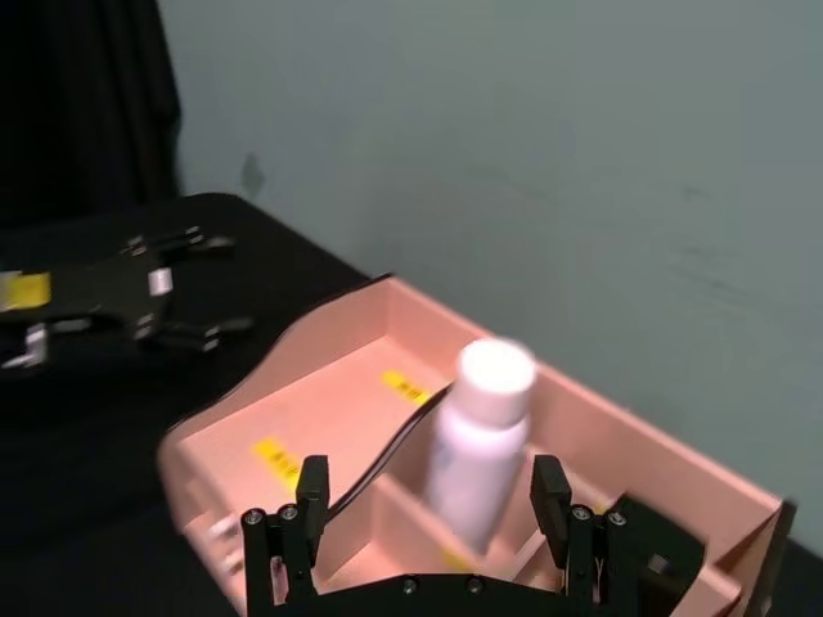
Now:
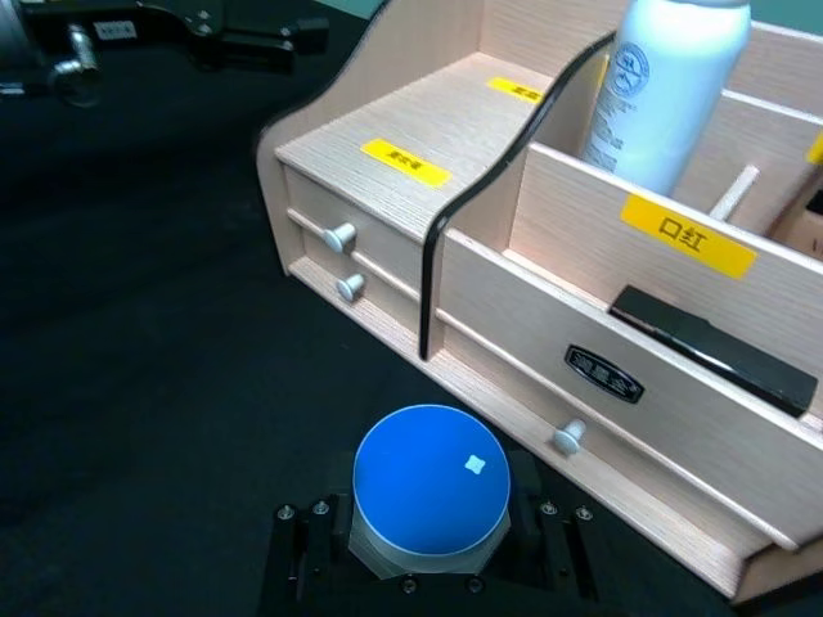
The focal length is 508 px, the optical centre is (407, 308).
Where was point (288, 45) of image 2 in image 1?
[212, 344]
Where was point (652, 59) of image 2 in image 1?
[454, 451]
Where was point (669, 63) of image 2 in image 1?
[465, 458]
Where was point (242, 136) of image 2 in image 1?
[184, 367]
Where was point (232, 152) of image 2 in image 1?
[170, 384]
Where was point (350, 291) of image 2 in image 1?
[224, 565]
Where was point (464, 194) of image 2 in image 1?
hidden
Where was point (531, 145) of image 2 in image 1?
[377, 481]
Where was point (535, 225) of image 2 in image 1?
[386, 537]
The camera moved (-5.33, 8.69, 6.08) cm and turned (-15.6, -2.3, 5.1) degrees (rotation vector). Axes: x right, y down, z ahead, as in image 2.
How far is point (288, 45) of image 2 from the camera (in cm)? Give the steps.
Same point in image 1: (212, 344)
Lens distortion: small
With the camera's turn undone = (212, 344) rotated by (15.6, 2.3, -5.1) degrees = (230, 221)
Parallax in y = 221 - 45 = 176 px
Pixels from centre = 221 - 308 = -87 px
Depth = (focal length · move down - pixels from centre · move ahead) / parallax = (508 · 8.69 - (-87) · 6.08) / 176 = (4414.52 - (-528.96)) / 176 = 4943.48 / 176 = 28.1 cm
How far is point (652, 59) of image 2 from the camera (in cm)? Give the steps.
Same point in image 1: (454, 451)
Lens distortion: small
With the camera's turn undone = (454, 451) rotated by (15.6, 2.3, -5.1) degrees = (479, 304)
Parallax in y = 304 - 59 = 245 px
Pixels from centre = 304 - 308 = -4 px
Depth = (focal length · move down - pixels from centre · move ahead) / parallax = (508 · 8.69 - (-4) · 6.08) / 245 = (4414.52 - (-24.32)) / 245 = 4438.84 / 245 = 18.1 cm
